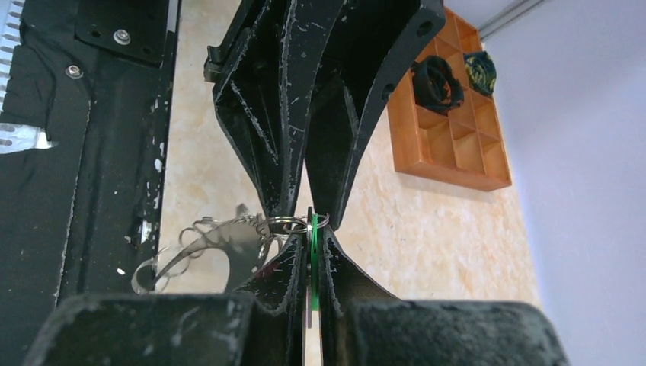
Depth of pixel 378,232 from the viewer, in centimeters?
About 43.9 centimeters.
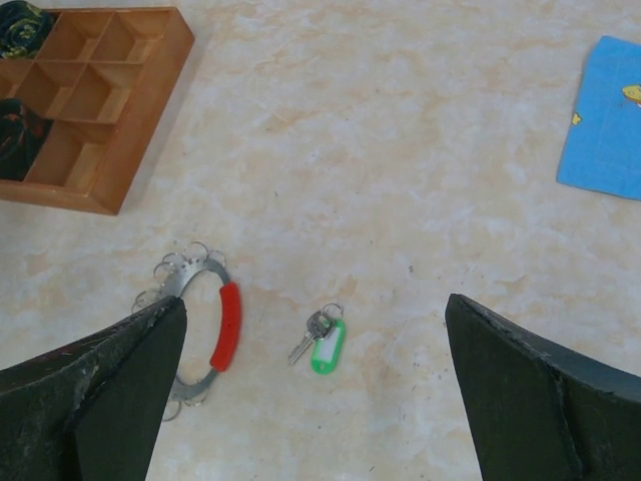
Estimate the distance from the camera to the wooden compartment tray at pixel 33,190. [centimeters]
About 46.4 centimeters.
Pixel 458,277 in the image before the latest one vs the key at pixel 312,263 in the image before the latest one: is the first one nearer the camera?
No.
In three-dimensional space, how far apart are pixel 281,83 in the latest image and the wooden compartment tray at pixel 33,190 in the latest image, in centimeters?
About 29.5 centimeters.
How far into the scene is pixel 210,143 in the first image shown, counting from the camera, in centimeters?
About 33.4 centimeters.
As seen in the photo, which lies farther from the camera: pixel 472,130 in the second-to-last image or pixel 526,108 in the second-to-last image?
Pixel 526,108 in the second-to-last image.
